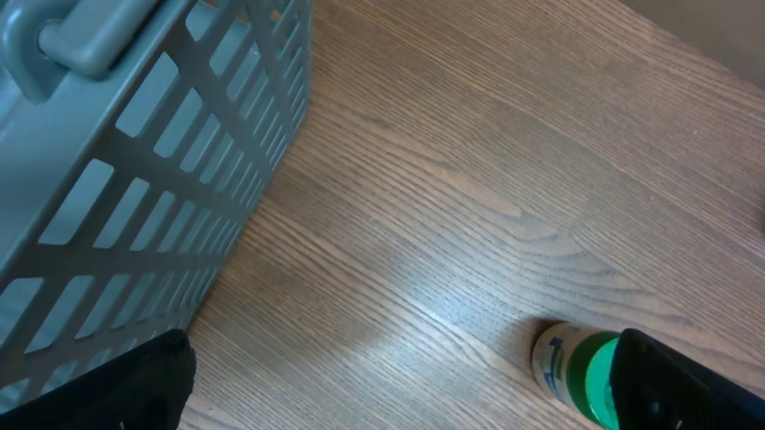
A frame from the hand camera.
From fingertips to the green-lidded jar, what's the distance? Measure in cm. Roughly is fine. Distance from the claw tips to the green-lidded jar is estimated at 23 centimeters.
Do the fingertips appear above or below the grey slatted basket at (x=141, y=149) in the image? The fingertips appear below the grey slatted basket at (x=141, y=149) in the image.
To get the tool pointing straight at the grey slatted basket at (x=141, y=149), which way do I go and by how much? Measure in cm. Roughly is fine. Aiming the tool tip at the grey slatted basket without moving forward requires 7 centimeters left and 4 centimeters up.
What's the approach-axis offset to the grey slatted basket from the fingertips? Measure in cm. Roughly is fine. The forward offset of the grey slatted basket from the gripper's fingertips along the gripper's pointing direction is 4 centimeters.
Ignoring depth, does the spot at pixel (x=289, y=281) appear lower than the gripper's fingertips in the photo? No.
